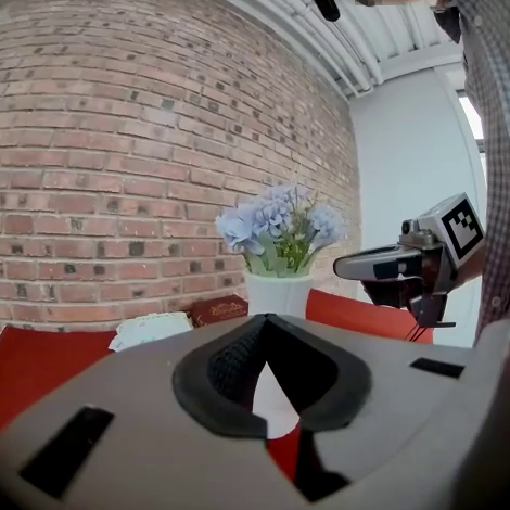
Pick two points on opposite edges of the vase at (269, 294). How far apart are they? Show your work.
Real span ≈ 6.0 cm
Edge pixels: (248, 294), (307, 296)
Span in the image = sqrt((307 - 248)^2 + (296 - 294)^2) = 59 px
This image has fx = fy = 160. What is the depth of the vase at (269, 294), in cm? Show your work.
Depth = focal length * real span / span in the image = 160 * 6.0 / 59 = 16.3 cm
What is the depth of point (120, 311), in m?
0.35
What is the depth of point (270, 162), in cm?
69.3
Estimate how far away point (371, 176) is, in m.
1.36
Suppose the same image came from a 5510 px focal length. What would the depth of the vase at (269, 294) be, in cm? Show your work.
Depth = focal length * real span / span in the image = 5510 * 6.0 / 59 = 560.3 cm
